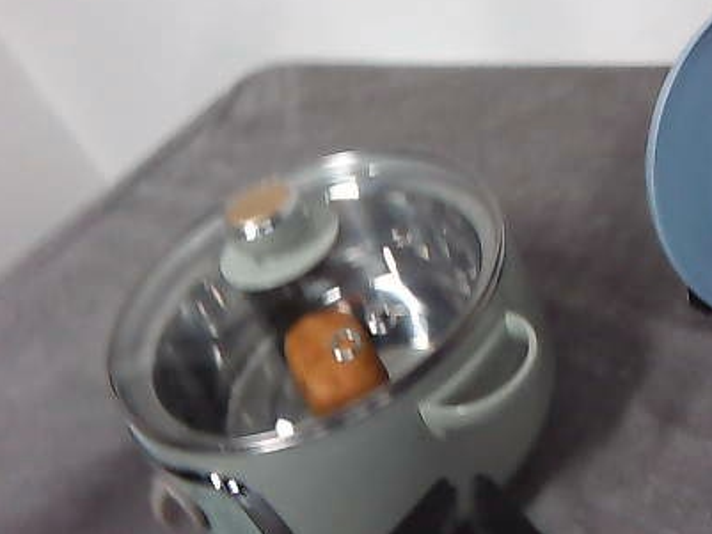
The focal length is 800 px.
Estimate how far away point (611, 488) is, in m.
0.47
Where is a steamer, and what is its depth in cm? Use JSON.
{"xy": [338, 368], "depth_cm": 46.7}
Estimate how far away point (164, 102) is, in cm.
132.5
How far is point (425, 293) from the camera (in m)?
0.54
